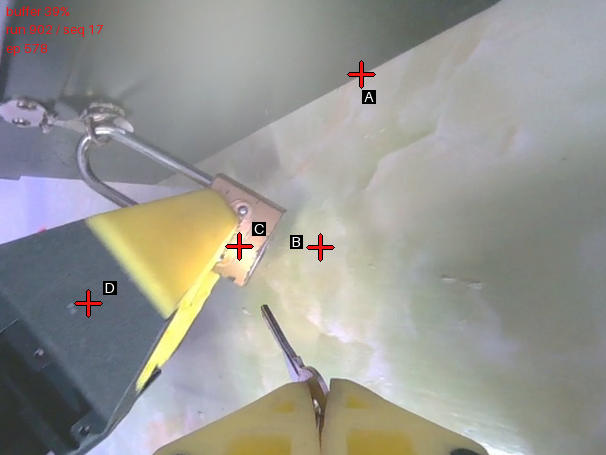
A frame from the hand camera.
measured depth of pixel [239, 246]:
13.8 cm
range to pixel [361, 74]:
12.5 cm
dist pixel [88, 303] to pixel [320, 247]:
7.0 cm
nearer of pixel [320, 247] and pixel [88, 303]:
Pixel [88, 303]
